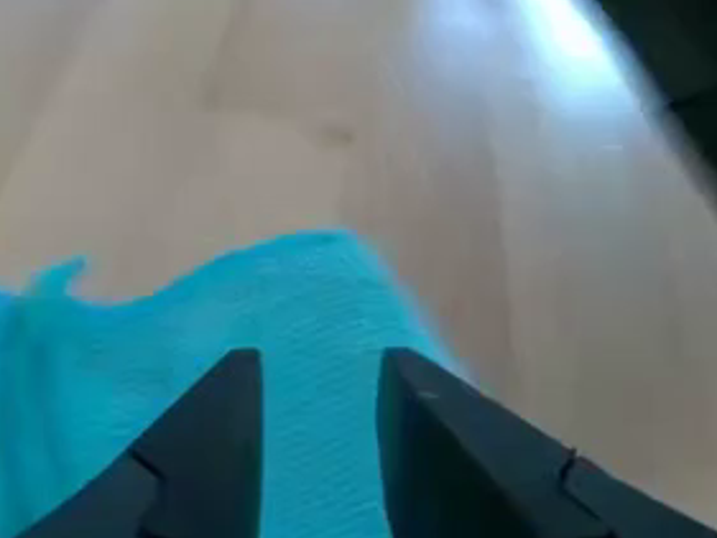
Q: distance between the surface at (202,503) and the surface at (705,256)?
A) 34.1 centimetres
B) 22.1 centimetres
B) 22.1 centimetres
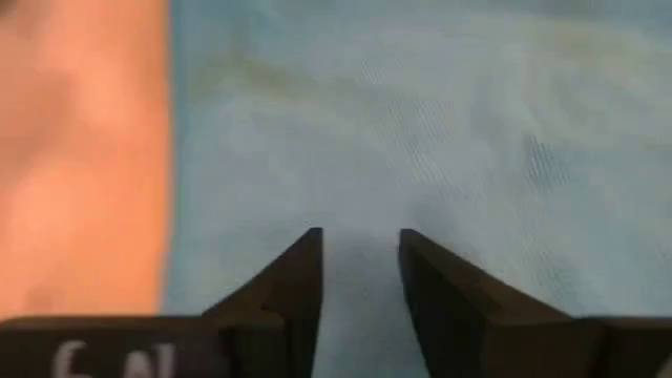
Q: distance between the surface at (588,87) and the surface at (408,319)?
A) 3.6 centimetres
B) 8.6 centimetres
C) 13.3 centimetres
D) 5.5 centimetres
C) 13.3 centimetres
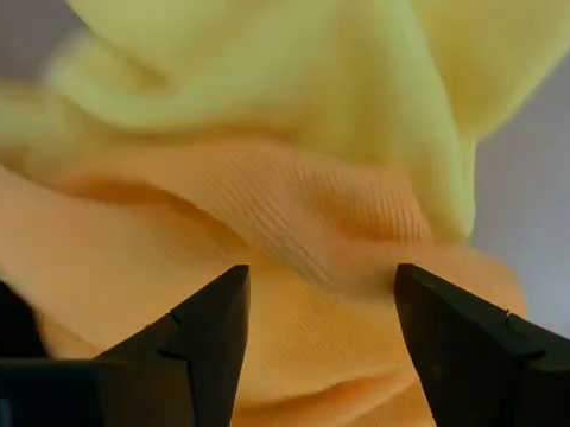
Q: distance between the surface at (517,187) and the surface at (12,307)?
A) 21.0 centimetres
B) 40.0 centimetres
A) 21.0 centimetres
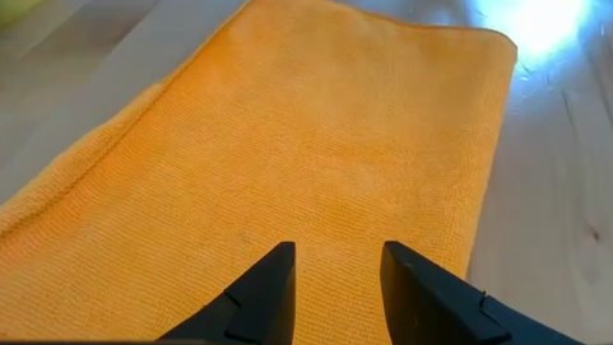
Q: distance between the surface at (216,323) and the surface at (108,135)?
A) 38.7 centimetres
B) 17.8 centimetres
B) 17.8 centimetres
